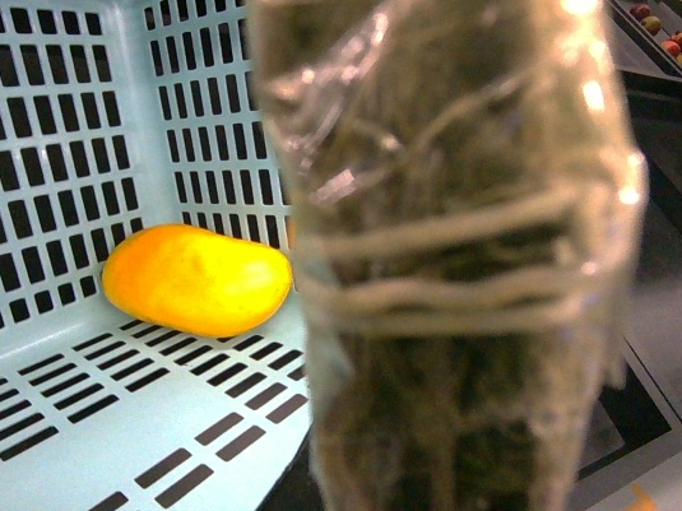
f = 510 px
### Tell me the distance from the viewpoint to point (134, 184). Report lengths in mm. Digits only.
317

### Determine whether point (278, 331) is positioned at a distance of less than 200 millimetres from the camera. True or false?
False.

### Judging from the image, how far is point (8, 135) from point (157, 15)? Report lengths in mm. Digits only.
107

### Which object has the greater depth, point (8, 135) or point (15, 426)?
point (8, 135)

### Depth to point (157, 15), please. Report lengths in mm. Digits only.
289

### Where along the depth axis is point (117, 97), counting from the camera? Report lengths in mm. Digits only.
306

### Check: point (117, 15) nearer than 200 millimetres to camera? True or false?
False.

